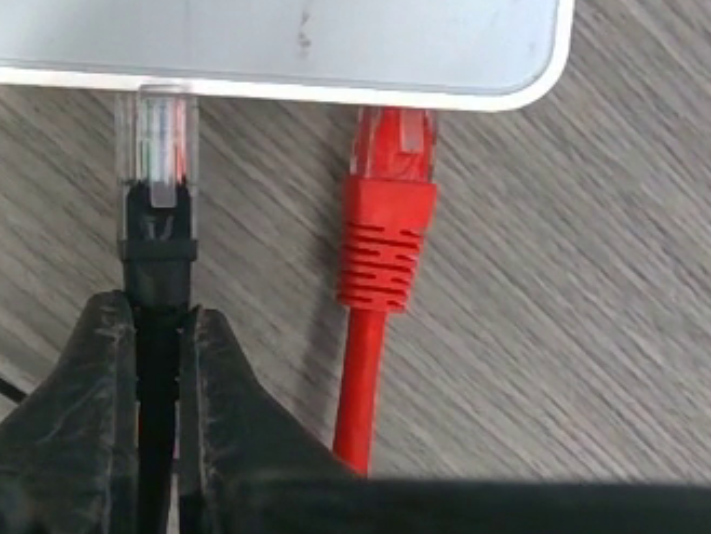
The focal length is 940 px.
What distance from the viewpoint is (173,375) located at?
0.113 meters

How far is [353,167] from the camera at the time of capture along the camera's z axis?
157 millimetres

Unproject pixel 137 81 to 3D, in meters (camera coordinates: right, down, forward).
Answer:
(-0.031, -0.026, 0.127)

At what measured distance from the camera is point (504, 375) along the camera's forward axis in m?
0.182

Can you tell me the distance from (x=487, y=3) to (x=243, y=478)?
8.7 centimetres

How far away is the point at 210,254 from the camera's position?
0.160 m

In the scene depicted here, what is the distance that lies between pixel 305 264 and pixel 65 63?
0.193ft

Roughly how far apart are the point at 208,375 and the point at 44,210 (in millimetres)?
59

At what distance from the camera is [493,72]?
0.143m

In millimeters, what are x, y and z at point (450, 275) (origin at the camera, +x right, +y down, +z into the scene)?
(16, 1, 174)

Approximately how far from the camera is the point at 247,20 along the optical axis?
0.426ft

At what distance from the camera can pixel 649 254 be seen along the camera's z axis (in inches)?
7.30

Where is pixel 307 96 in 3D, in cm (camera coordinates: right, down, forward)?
(-0.7, -2.5, 13.6)

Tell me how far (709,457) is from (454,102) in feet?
0.320

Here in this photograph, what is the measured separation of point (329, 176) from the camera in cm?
16.4

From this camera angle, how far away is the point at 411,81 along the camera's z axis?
140 millimetres

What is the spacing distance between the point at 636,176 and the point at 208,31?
90 mm
